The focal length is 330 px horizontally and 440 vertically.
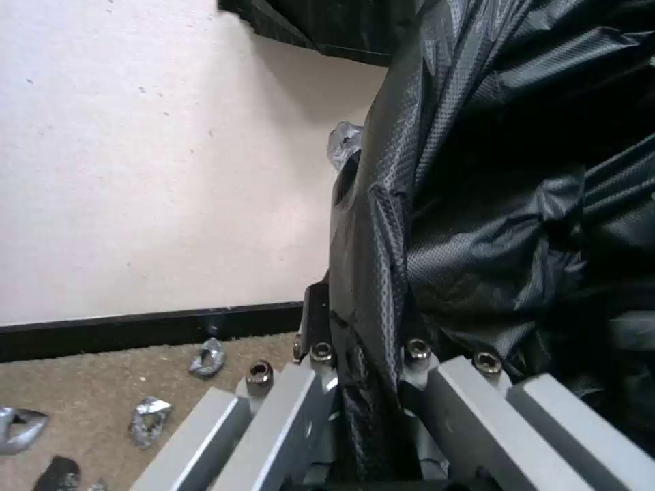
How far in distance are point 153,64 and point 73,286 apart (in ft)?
0.94

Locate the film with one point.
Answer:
(382,273)

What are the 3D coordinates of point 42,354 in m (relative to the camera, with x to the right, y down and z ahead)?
(-0.449, 0.125, 0.521)

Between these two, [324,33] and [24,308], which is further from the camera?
[24,308]

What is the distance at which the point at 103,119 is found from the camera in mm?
396

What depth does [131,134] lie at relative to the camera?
1.347 ft

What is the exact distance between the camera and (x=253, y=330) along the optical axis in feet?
1.99

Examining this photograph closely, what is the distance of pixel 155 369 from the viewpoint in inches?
21.40

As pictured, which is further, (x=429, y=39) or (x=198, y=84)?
(x=198, y=84)

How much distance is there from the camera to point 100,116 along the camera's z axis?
0.39m

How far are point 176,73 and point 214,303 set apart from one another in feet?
0.94

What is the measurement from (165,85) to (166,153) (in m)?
0.07

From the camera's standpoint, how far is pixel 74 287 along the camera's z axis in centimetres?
48.9

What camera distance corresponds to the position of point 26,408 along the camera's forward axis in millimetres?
475

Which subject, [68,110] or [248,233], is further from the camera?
[248,233]

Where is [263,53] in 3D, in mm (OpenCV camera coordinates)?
(-78, -179, 404)

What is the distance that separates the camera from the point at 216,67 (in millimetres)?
399

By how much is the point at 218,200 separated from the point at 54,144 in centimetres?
19.5
